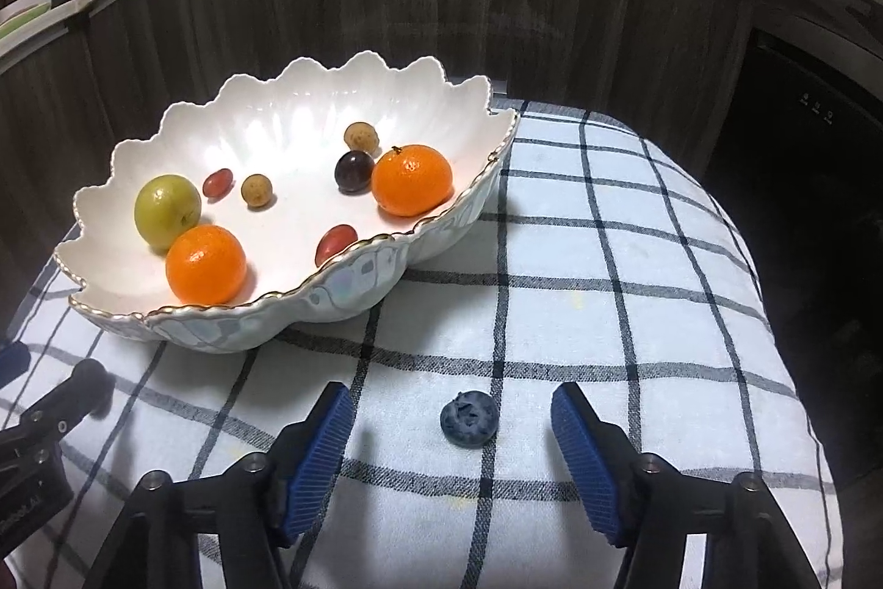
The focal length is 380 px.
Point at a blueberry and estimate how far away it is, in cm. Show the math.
Pixel: (469, 419)
Opposite edges: (451, 400), (491, 439)
Size in the image = √((491 − 451)² + (439 − 400)²) = 56 px
Actual size ≈ 2.1 cm
Distance = focal length × actual size ÷ size in the image = 380 × 2.1 ÷ 56 = 14.2 cm
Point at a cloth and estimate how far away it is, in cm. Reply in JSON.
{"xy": [599, 244], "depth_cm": 21.3}
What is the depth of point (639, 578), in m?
0.04
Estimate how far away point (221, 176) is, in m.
0.23
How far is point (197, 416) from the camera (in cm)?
13.7
